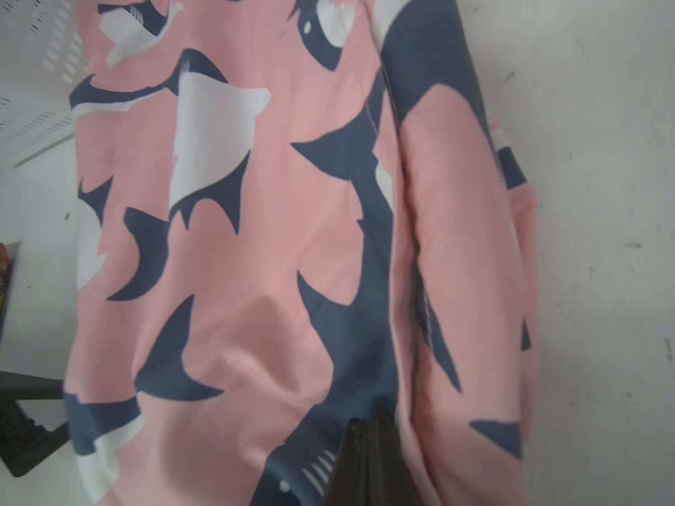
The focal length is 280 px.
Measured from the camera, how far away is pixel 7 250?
314 mm

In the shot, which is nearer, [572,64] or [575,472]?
[575,472]

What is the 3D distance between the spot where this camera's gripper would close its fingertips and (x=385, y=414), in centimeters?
1.4

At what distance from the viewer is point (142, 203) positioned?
0.503 ft

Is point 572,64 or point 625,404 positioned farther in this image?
point 572,64

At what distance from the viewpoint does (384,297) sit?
9.8 cm

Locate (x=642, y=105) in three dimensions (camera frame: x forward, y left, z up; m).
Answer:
(0.099, -0.105, 0.048)

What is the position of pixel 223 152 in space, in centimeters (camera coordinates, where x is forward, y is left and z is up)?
(14.0, 5.6, 4.6)

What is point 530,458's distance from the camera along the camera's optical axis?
9.2 cm

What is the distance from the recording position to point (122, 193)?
0.161 m

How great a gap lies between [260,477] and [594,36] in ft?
0.656

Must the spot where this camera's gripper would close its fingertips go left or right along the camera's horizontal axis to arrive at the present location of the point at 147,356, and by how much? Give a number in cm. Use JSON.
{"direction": "left", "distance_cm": 8.5}

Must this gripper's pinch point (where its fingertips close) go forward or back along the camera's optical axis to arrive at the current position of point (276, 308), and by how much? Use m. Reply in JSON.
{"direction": "forward", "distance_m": 0.025}

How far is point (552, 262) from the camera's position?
100 mm

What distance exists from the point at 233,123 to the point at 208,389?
118mm

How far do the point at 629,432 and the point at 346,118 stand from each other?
13.0cm

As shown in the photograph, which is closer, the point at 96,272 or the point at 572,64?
the point at 572,64

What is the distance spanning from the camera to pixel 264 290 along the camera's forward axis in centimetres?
12.2

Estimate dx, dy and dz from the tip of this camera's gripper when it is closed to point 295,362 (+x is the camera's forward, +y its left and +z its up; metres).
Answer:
(0.017, 0.021, 0.013)

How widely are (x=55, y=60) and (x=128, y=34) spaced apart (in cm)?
9.6

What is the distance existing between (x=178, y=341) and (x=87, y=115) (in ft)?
0.566

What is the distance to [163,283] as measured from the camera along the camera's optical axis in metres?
0.125

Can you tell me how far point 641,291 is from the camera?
0.089 metres

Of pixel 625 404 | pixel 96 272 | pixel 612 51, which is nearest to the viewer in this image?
pixel 625 404

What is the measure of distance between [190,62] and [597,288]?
0.199m

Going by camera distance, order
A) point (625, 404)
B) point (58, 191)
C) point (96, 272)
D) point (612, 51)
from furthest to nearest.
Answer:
point (58, 191)
point (96, 272)
point (612, 51)
point (625, 404)

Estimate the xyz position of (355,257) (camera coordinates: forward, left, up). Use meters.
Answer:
(0.105, -0.007, -0.002)
